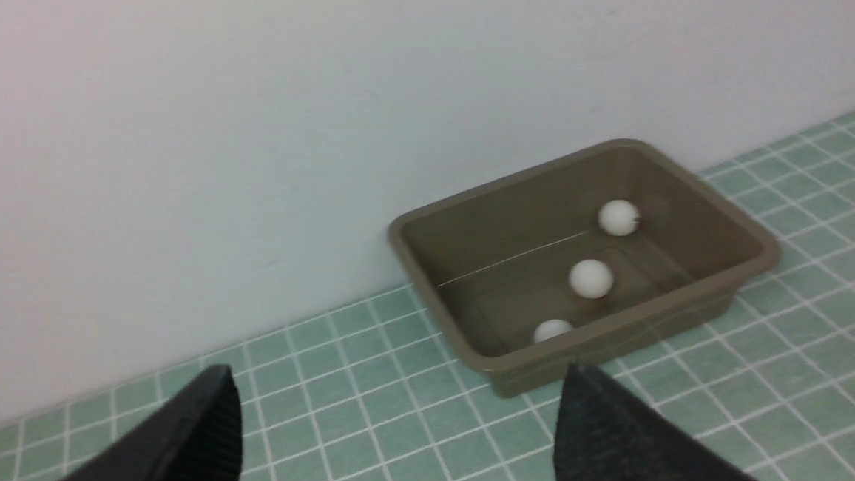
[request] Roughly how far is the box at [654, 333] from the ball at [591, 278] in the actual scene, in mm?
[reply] About 79 millimeters.
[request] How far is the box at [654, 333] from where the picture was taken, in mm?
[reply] About 611 millimeters.
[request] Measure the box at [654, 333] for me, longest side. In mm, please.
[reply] About 303 millimeters.
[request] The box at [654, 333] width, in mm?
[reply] About 213 millimeters.
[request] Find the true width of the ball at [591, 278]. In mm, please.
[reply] About 43 millimeters.
